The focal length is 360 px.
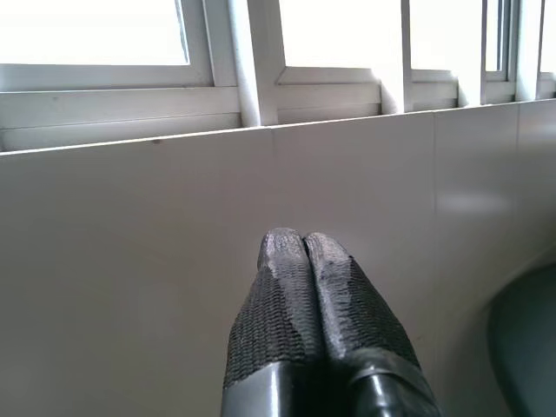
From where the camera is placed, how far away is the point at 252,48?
273mm

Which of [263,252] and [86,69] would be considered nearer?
[263,252]

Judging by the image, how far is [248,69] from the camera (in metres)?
0.281

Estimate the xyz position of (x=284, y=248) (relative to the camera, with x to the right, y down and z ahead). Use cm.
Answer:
(0.1, 0.9, 7.9)

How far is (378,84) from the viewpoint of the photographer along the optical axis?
0.402 meters

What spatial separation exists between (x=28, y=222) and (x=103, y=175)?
0.039m

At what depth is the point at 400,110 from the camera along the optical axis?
1.282 ft

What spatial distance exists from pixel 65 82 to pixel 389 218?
10.69 inches

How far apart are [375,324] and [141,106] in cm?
24.6

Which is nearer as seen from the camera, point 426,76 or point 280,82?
point 280,82

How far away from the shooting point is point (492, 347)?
1.287ft

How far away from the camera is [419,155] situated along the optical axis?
333 mm

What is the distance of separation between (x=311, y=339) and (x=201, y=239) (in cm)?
16.0

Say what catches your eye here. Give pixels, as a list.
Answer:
- tiled wall (131, 261)

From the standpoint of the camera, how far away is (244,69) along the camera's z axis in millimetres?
285

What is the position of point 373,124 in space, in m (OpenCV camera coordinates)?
(0.078, -0.068, 0.288)

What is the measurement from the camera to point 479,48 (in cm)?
47.2

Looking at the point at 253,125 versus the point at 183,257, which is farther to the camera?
the point at 253,125
